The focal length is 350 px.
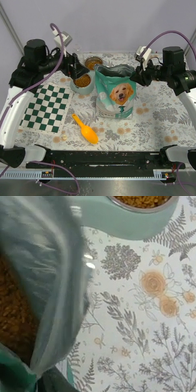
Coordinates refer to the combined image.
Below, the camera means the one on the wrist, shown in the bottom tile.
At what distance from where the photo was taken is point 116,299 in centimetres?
53.4

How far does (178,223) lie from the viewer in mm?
608

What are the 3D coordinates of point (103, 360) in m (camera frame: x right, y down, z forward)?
(0.007, 0.094, 0.498)

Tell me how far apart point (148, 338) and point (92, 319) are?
87 mm

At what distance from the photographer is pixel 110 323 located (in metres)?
0.519

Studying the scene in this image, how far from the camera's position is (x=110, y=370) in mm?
497

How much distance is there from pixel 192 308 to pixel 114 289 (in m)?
0.122

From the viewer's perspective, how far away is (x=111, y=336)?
513 millimetres

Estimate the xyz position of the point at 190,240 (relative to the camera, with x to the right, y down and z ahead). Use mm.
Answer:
(141, -84, 606)

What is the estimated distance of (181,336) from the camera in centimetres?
54.7

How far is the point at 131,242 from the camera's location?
57.2 cm

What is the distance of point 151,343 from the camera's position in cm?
52.8

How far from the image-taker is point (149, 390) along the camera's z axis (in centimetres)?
50.5

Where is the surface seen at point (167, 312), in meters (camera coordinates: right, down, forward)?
(0.099, 0.029, 0.553)
